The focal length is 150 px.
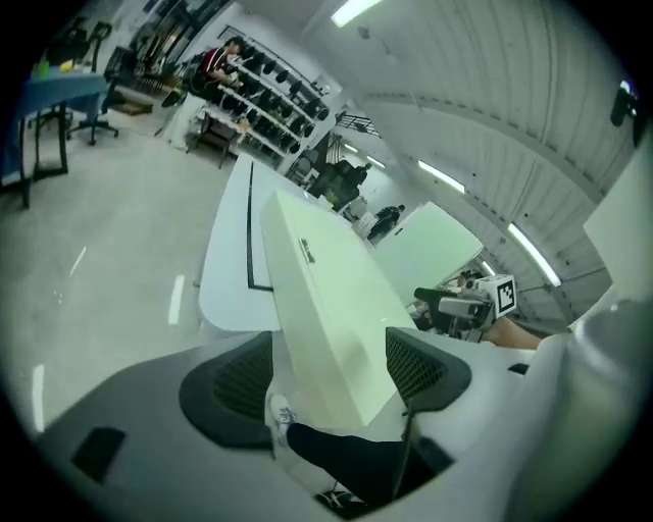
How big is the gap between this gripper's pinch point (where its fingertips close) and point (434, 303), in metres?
0.261

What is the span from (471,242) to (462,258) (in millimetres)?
58

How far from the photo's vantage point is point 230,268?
0.163 meters

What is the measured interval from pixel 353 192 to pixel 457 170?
2.669m

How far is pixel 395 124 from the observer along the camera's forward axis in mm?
2859

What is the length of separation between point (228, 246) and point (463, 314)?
1.185 ft

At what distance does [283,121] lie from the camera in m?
2.158

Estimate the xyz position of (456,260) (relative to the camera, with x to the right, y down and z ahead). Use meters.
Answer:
(0.369, 0.008, 0.370)

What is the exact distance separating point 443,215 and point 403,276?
0.248 meters

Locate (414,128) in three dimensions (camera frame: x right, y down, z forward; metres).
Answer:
(1.821, -2.728, 2.431)

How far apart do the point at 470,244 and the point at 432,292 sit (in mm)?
238

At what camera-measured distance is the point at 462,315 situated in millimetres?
191

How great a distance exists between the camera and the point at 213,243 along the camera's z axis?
0.544ft

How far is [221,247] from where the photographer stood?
17.2 cm

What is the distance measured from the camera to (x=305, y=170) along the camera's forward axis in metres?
3.281

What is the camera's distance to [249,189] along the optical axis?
1.065 feet

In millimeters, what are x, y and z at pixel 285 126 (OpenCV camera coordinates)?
(-767, -2333, 2201)

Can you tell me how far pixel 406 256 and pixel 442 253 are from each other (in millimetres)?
117

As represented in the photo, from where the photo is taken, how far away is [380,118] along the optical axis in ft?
9.664
